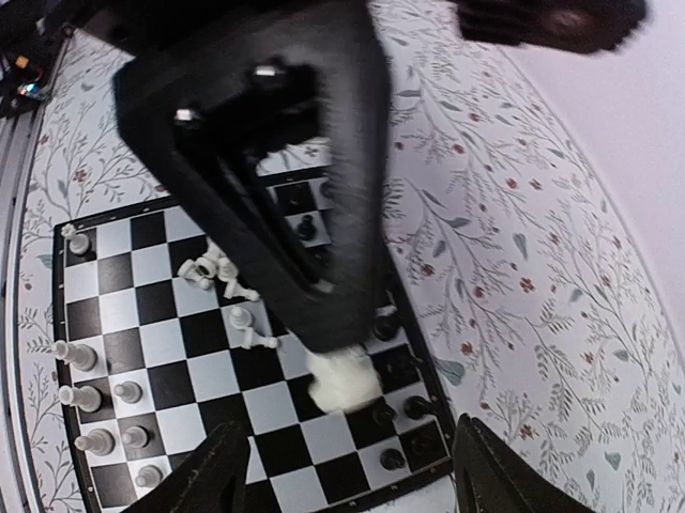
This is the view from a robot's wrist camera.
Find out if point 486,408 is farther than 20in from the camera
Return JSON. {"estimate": false}
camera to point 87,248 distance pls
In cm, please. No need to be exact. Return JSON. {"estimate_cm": 25}
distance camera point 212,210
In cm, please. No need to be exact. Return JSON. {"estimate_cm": 8}
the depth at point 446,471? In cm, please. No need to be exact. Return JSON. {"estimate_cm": 23}
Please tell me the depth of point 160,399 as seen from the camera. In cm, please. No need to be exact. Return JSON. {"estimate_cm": 22}
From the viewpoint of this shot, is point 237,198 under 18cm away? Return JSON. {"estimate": true}
